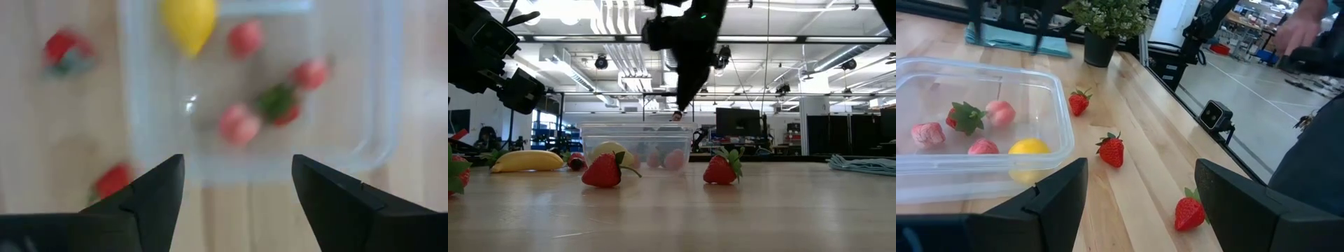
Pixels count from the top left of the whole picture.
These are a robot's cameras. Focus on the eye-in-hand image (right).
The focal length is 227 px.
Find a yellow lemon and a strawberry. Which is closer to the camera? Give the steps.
Yellow lemon: pixel (1029, 146), depth ≈ 22.5 cm
Strawberry: pixel (964, 116), depth ≈ 26.3 cm
Depths: 22.5 < 26.3
Answer: yellow lemon
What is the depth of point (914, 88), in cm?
25.2
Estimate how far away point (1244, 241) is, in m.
0.071
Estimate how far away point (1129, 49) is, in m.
0.754
